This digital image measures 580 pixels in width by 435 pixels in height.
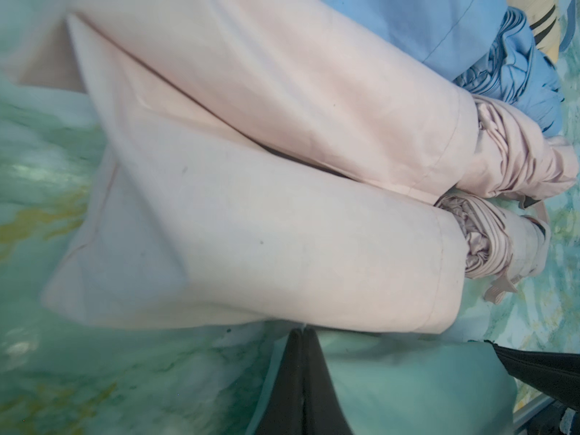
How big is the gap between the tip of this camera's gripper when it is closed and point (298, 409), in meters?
0.035

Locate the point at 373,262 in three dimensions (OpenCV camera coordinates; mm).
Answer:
(33, 16, 94)

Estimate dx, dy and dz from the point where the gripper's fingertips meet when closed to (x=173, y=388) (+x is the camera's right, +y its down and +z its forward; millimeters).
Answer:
(-49, 18, 4)

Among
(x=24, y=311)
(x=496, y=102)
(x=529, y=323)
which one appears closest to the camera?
(x=24, y=311)

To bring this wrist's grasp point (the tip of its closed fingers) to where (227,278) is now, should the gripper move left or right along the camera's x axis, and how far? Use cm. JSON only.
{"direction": "left", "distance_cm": 1.9}

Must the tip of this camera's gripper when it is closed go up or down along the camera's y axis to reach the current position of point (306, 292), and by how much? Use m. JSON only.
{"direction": "up", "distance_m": 0.023}

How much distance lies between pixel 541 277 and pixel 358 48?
38.1cm

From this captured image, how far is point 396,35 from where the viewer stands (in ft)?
0.400

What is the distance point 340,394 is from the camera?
98mm

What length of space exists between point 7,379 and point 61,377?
13 millimetres

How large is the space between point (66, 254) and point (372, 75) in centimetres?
11.9

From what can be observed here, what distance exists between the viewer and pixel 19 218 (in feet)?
0.253

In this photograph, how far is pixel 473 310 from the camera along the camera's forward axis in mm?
217

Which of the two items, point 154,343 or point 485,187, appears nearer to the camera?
point 154,343

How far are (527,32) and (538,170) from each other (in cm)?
8.7

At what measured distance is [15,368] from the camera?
0.079 metres

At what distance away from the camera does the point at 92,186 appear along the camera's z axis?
85mm

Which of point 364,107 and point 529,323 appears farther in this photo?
point 529,323

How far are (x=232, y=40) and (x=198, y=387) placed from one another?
120 millimetres

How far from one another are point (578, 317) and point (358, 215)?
21.37 inches

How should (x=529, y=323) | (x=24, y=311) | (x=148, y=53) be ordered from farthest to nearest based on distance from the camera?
(x=529, y=323), (x=24, y=311), (x=148, y=53)

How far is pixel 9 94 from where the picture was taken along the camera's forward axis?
74mm

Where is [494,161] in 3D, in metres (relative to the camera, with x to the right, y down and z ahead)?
(0.124, -0.032, 0.142)

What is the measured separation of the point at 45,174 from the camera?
0.079 meters

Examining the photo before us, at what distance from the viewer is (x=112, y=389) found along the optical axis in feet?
0.301

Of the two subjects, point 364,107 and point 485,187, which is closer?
point 364,107

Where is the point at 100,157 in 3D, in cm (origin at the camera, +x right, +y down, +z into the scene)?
(-6.6, -2.0, 8.5)
